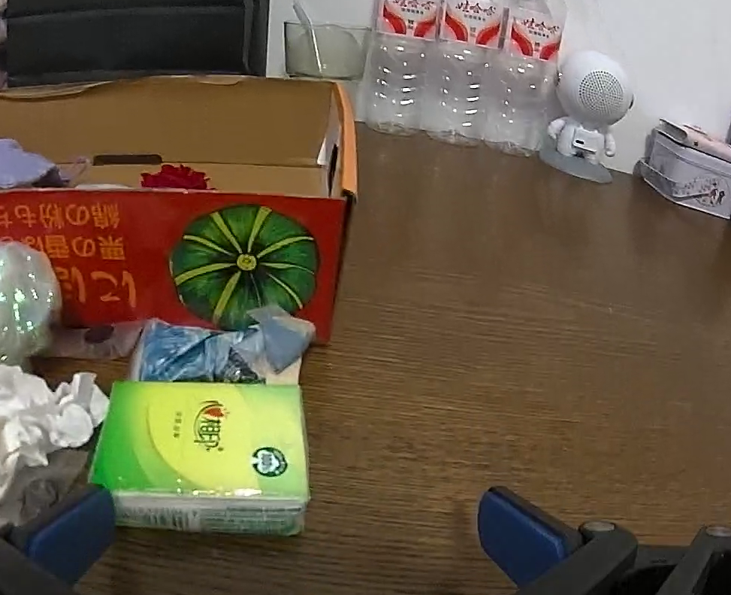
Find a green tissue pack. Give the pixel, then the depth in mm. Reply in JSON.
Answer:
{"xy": [206, 456], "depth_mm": 160}

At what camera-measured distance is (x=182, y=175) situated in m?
0.31

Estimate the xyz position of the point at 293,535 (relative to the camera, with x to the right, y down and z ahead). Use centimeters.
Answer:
(-2.1, 7.3, 16.0)

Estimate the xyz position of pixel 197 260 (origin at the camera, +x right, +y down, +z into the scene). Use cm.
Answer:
(-6.7, -1.5, 21.6)

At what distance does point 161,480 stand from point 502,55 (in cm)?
51.8

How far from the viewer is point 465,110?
565 millimetres

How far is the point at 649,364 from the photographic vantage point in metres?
0.27

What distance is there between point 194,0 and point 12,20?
0.658 feet

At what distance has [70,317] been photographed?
228mm

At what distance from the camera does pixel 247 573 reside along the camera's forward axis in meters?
0.15

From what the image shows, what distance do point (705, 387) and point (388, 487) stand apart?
199 mm

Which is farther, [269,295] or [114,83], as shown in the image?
[114,83]

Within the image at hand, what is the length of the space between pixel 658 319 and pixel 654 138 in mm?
367

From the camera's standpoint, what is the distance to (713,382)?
27.1 centimetres

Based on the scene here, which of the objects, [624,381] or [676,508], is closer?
[676,508]

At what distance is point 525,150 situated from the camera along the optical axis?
0.58 meters

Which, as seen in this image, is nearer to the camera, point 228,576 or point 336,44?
point 228,576

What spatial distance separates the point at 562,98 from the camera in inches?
21.30

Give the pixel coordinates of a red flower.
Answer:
[176,177]

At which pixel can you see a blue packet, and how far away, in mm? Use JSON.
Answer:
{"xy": [214, 350], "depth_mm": 202}
